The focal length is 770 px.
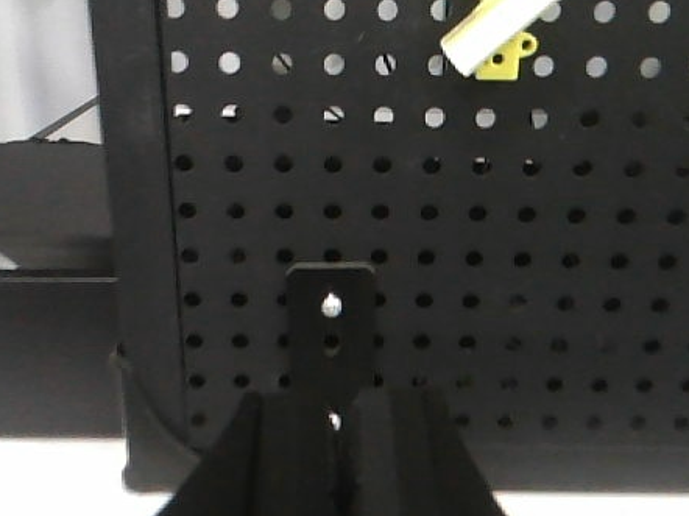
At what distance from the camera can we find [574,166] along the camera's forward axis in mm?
248

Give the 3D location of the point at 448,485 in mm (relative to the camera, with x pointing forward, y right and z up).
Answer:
(87, 12, -25)

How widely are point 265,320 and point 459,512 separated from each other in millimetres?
185

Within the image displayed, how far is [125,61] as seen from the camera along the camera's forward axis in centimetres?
22.9

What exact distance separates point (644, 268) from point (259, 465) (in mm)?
199

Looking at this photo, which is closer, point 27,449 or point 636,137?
point 636,137

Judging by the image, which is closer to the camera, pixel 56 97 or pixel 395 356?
pixel 395 356

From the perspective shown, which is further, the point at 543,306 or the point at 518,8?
the point at 543,306

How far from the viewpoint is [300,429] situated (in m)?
0.098

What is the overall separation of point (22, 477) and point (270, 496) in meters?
0.252

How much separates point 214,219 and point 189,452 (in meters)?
0.090

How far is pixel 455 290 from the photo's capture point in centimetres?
25.9

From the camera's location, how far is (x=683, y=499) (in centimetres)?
29.0

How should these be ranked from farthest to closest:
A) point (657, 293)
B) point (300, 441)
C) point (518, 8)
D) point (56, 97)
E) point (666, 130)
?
point (56, 97)
point (657, 293)
point (666, 130)
point (518, 8)
point (300, 441)

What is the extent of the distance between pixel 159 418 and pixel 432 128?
0.141m

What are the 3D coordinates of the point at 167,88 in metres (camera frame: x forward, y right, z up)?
(0.233, -0.054, 0.052)

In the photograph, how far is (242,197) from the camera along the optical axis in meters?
0.246

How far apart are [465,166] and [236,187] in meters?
0.073

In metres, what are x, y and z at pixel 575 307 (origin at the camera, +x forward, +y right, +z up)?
(0.261, 0.078, -0.017)

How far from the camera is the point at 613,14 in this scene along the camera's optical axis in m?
0.226

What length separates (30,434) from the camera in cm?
31.7

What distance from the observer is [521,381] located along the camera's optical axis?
0.892 feet

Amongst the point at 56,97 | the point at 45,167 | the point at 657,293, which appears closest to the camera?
the point at 657,293
